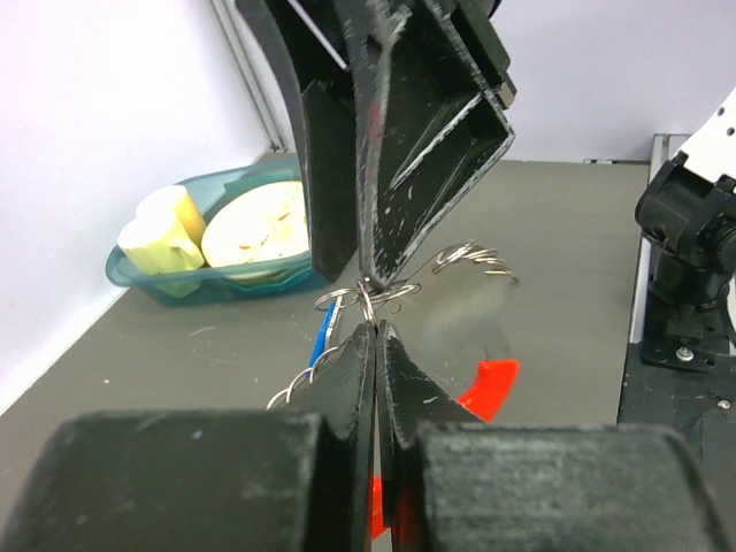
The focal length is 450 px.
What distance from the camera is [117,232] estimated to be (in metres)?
0.72

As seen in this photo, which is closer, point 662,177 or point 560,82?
point 662,177

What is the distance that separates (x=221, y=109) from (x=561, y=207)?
2.144 feet

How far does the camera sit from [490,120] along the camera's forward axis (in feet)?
0.55

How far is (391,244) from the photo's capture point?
161 mm

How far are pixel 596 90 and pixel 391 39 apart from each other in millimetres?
626

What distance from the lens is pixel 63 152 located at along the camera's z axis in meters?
0.64

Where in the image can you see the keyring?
[366,301]

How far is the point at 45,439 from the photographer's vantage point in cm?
54.4

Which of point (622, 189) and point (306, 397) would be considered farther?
point (622, 189)

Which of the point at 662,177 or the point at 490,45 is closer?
the point at 490,45

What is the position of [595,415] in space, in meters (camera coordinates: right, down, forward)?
(0.202, 0.127, 0.407)

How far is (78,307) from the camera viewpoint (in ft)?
2.26

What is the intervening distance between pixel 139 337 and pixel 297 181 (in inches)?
12.95

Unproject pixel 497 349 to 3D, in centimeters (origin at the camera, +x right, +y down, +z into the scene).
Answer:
(13.2, 7.7, 48.0)

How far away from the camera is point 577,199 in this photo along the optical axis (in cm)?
61.5

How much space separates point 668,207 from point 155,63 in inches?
30.22

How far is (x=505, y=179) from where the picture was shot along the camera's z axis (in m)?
0.68
